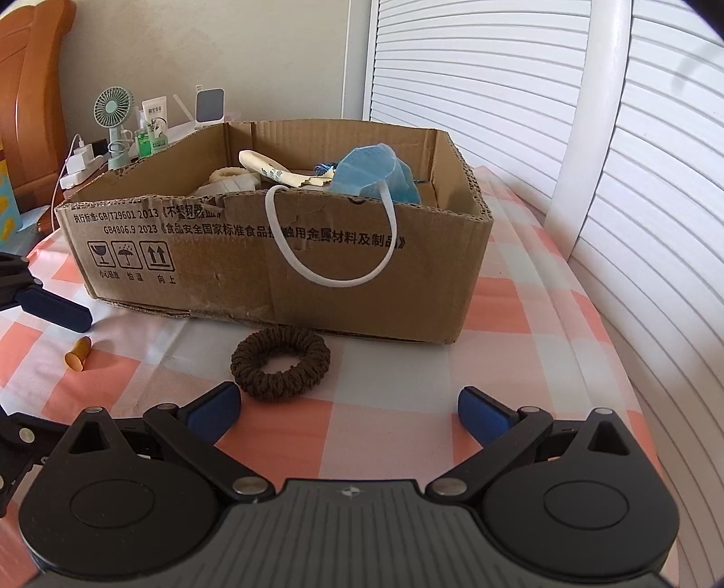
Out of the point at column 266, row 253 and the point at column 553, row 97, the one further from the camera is the point at column 553, row 97.
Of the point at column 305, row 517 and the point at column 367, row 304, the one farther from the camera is the point at column 367, row 304.
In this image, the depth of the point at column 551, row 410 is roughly 146 millimetres.
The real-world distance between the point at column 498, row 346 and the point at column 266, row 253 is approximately 135 millimetres.
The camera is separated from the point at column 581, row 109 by 231 millimetres.
